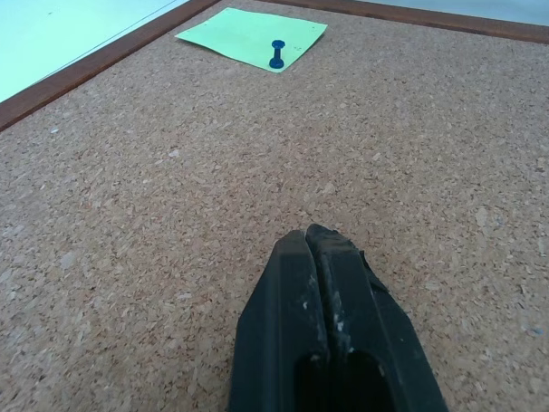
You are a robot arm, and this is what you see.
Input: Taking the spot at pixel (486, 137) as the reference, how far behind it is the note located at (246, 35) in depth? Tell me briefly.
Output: About 0.064 meters further away.
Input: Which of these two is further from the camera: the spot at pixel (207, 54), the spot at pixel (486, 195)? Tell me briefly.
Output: My answer is the spot at pixel (207, 54).
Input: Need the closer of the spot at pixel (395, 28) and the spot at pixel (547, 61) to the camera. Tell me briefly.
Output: That's the spot at pixel (547, 61).
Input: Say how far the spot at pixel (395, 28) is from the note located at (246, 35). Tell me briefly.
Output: The distance is about 0.089 meters.
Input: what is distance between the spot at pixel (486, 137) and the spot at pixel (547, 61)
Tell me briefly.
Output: Close to 0.077 meters.
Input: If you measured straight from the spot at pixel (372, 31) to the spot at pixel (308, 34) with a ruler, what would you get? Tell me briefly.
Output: Just about 0.039 meters.
